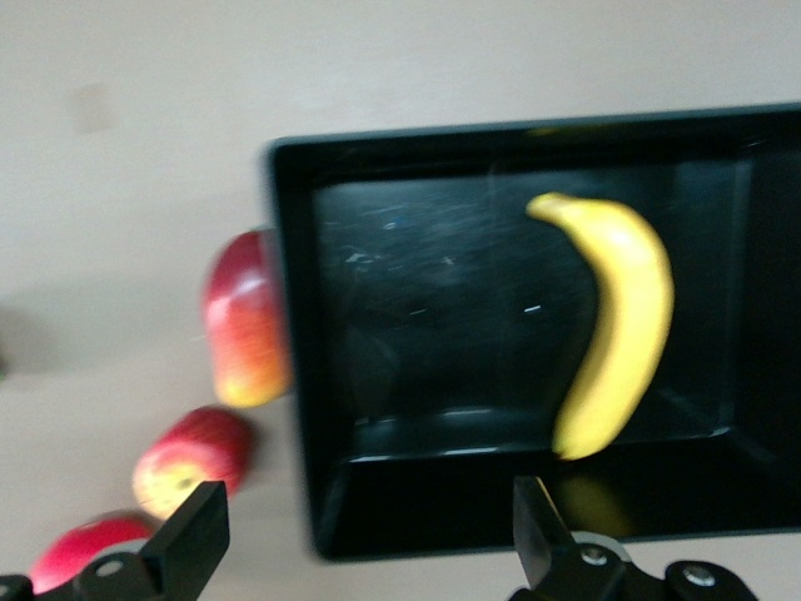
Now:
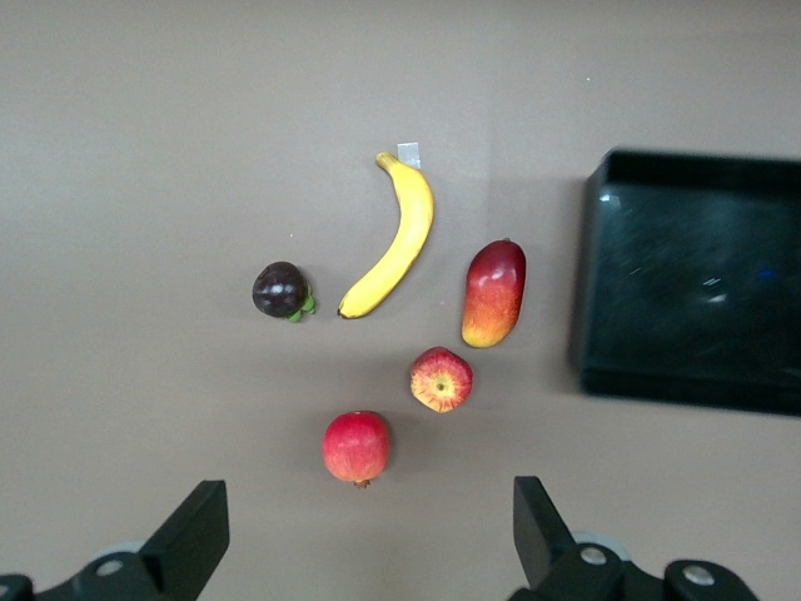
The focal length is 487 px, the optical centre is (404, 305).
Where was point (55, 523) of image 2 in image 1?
out of view
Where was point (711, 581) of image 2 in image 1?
on the gripper
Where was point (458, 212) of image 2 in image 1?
[197, 189]
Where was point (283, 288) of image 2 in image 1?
out of view
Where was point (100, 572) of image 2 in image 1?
on the gripper
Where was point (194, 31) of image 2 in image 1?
out of view
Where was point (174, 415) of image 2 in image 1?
out of view
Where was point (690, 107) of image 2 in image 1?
out of view
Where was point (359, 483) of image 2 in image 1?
out of view
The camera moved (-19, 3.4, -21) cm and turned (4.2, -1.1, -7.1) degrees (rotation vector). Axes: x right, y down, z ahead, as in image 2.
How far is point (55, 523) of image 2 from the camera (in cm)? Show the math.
Match in image 1: out of view, so can't triangulate
Estimated depth ≈ 62.3 cm
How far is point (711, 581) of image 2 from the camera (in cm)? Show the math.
Match in image 1: it moves with the camera, so can't triangulate
Estimated depth ≈ 9.2 cm
